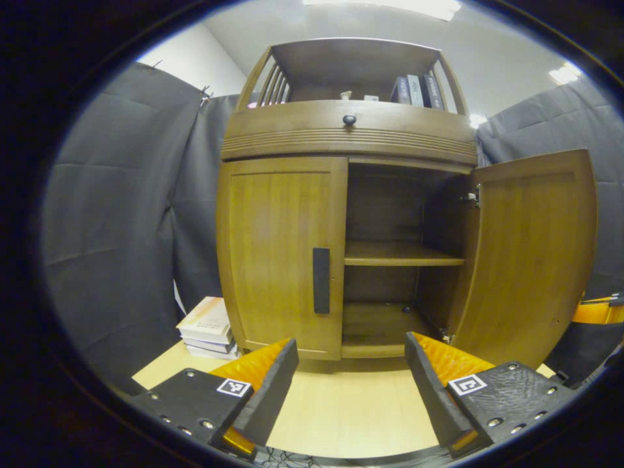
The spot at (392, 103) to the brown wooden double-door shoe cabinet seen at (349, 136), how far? about 14.7 centimeters
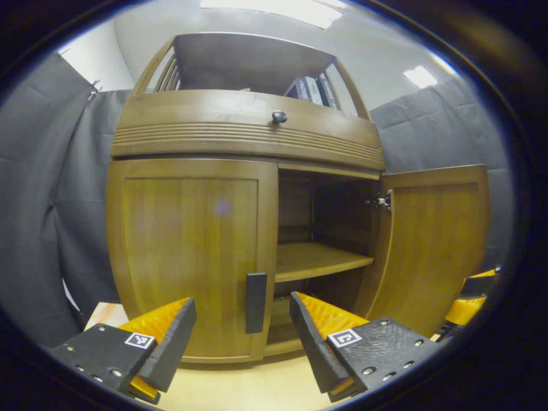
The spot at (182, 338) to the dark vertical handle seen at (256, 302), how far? about 19.7 centimeters
